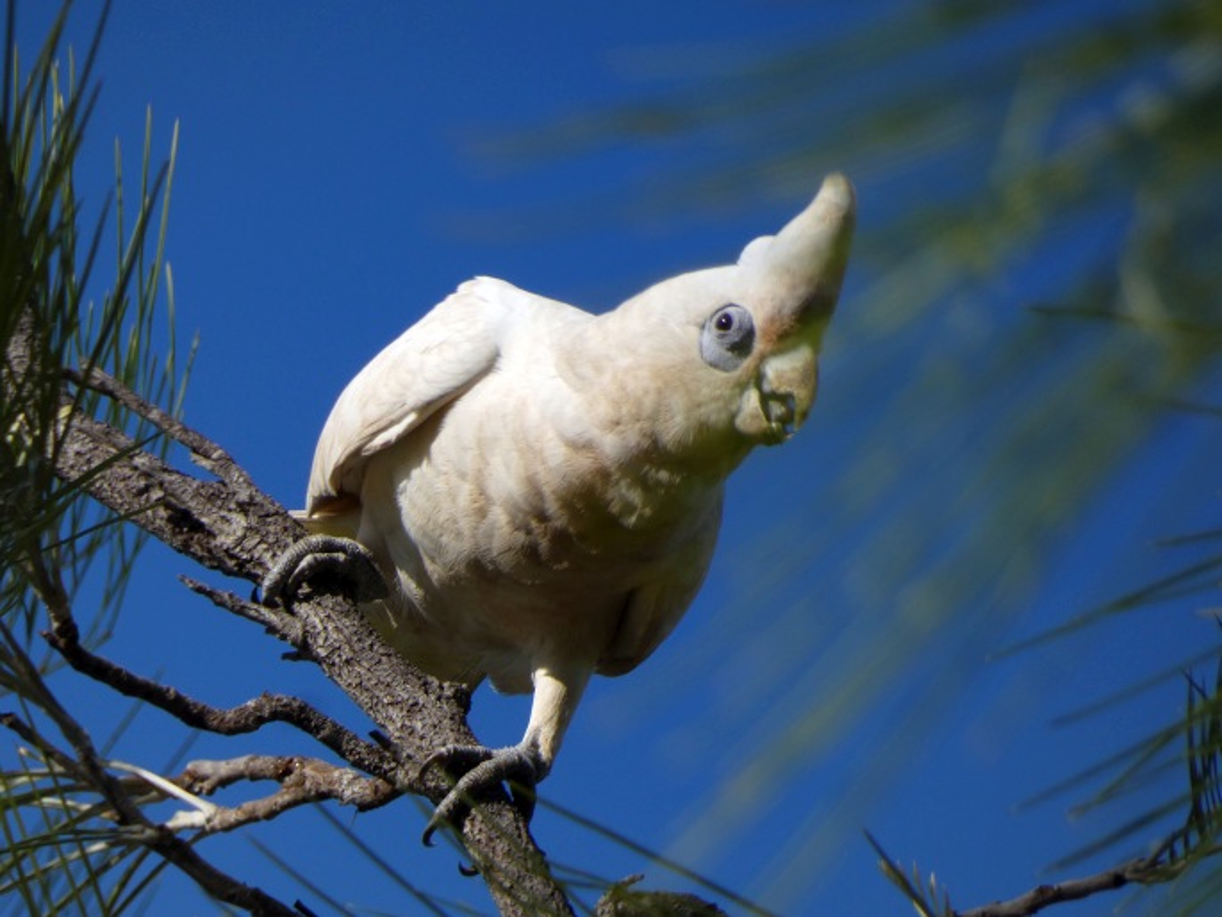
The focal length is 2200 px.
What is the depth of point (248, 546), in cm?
67.1
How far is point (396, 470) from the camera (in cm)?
79.2
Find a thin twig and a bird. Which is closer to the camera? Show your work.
Thin twig: at (231, 716), depth ~ 62.0 cm
Bird: at (562, 473), depth ~ 73.6 cm
Depths: 62.0 < 73.6
Closer: thin twig
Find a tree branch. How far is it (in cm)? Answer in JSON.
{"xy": [318, 621], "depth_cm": 67.0}
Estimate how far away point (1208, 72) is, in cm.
36.9
